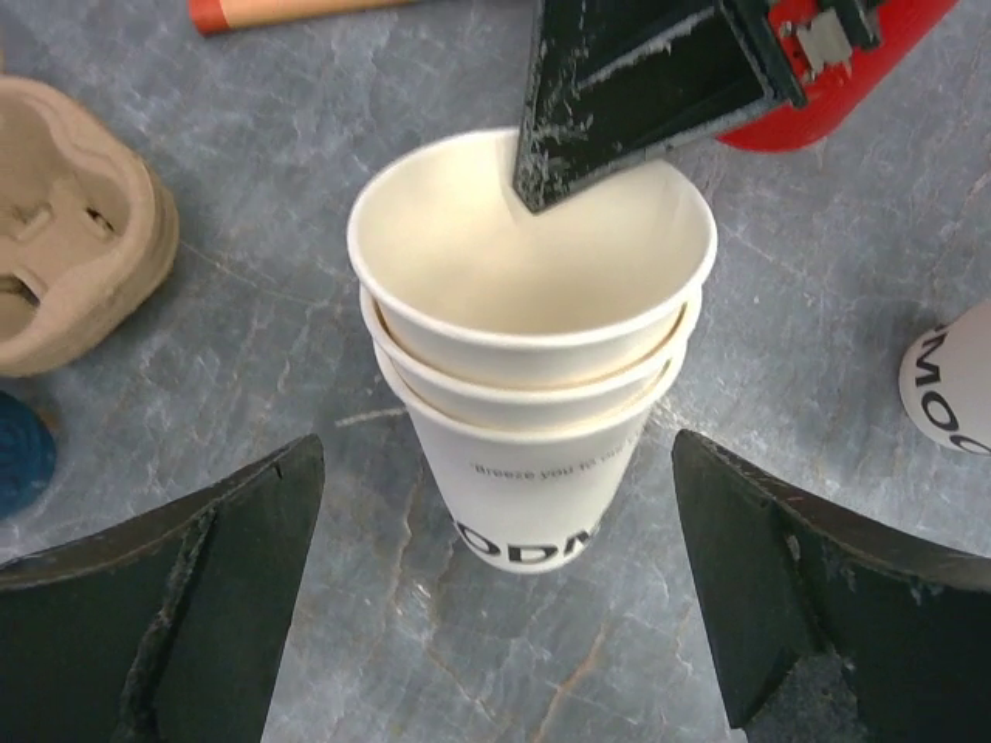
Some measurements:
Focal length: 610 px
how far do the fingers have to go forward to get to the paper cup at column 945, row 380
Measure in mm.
Approx. 77 mm.
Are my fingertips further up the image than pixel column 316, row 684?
Yes.
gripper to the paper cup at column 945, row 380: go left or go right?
That's right.
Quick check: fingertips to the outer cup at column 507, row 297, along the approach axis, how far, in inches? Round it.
3 in from the fingertips.
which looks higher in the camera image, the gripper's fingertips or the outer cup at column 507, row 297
The outer cup at column 507, row 297 is higher in the camera image.
